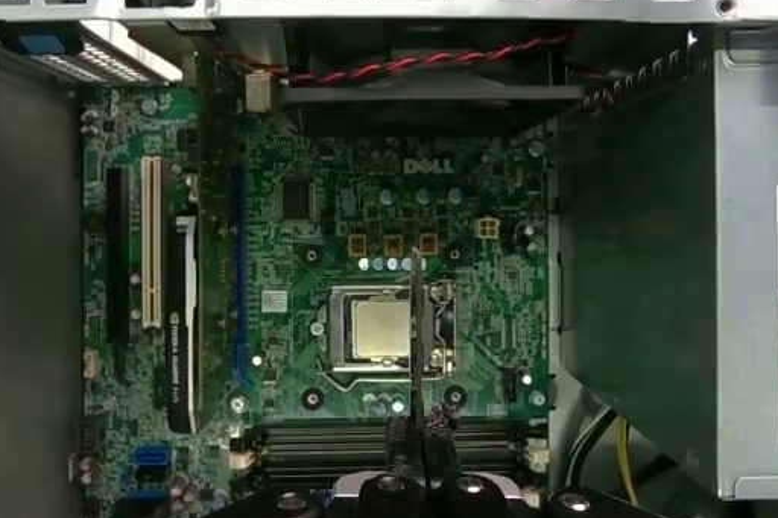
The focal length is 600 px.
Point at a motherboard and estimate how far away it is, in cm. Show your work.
Pixel: (253, 243)
Edges: (85, 310), (545, 304)
Size in the image = √((545 - 85)² + (310 - 304)²) = 460 px
True size ≈ 24.1 cm
Distance from the camera = focal length × true size / size in the image = 600 × 24.1 / 460 = 31.4 cm
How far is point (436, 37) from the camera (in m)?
0.173
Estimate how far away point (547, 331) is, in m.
0.318
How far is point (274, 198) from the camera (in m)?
0.315
